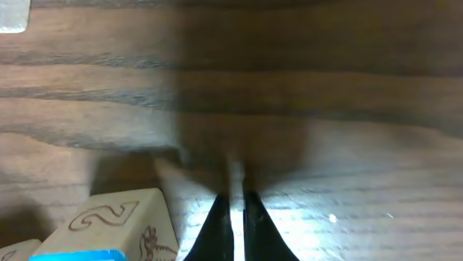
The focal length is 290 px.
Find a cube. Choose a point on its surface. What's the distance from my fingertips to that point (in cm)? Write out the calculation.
Where the fingertips would meet: pixel (228, 218), depth ≈ 9.5 cm
Cube: pixel (114, 239), depth ≈ 7.7 cm
Ahead = object depth - fingertip depth = 7.7 - 9.5 = -1.8 cm
Right of the fingertips ≈ -3.1 cm
Down from the fingertips ≈ -0.1 cm
Distance = sqrt(ahead^2 + right^2 + down^2) = sqrt((-1.8)^2 + (-3.1)^2 + (-0.1)^2) = 3.6 cm
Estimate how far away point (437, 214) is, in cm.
9.4
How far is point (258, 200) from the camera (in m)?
0.09
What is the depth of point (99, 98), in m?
0.10
